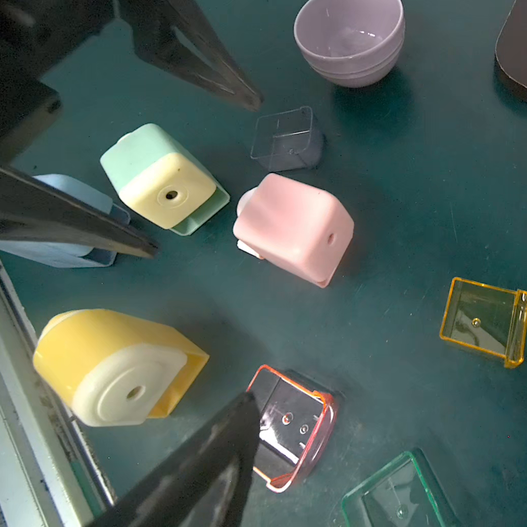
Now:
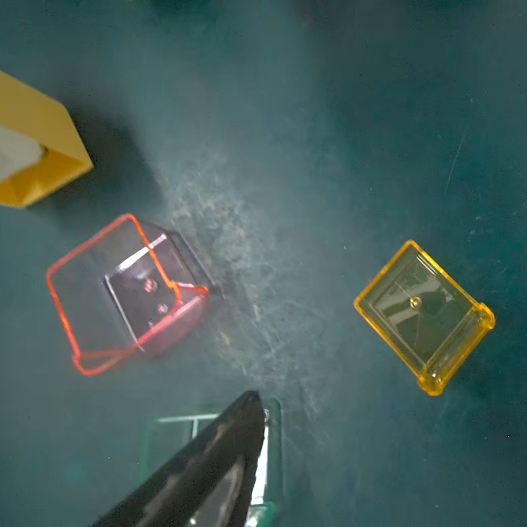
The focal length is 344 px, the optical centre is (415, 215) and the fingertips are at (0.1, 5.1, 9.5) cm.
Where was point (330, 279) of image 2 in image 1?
[412, 339]
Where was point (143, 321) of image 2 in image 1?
[296, 445]
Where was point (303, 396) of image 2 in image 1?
[433, 432]
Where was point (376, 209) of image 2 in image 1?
[419, 277]
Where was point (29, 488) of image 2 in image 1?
out of view
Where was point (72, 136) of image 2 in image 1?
[190, 343]
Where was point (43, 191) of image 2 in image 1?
[179, 395]
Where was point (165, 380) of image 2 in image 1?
[326, 482]
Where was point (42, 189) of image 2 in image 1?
[178, 395]
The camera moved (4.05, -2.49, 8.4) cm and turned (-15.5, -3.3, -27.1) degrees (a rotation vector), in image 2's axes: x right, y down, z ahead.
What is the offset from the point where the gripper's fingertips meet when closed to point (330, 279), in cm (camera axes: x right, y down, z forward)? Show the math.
In image 1: (412, 339)
Lens distortion: small
With the camera's turn undone = (412, 339) rotated by (15.5, 3.3, 27.1) degrees = (399, 235)
Disparity in x = 399 - 330 = 69 px
Pixels from centre = 399 - 415 = -16 px
Depth = (focal length * move right - pixels from centre * move ahead) / disparity = (344 * 4.05 - (-16) * 8.4) / 69 = (1393.2 - (-134.4)) / 69 = 1527.6 / 69 = 22.1 cm
Right of the camera ~ -5.5 cm
Down from the camera ~ 3.8 cm
Offset = (right, down, depth) - fingertips = (-5.5, 3.8, 22.1) - (0.1, 5.1, 9.5) = (-5.6, -1.3, 12.6) cm
Between the fingers? no
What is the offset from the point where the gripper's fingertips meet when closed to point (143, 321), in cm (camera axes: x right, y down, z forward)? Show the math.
In image 1: (296, 445)
Lens distortion: small
With the camera's turn undone = (296, 445) rotated by (15.5, 3.3, 27.1) degrees = (268, 266)
Disparity in x = 268 - 143 = 125 px
Pixels from centre = 268 - 415 = -147 px
Depth = (focal length * move right - pixels from centre * move ahead) / disparity = (344 * 4.05 - (-147) * 8.4) / 125 = (1393.2 - (-1234.8)) / 125 = 2628 / 125 = 21.0 cm
Right of the camera ~ -16.7 cm
Down from the camera ~ 6.1 cm
Offset = (right, down, depth) - fingertips = (-16.7, 6.1, 21.0) - (0.1, 5.1, 9.5) = (-16.8, 1.0, 11.5) cm
Between the fingers? no
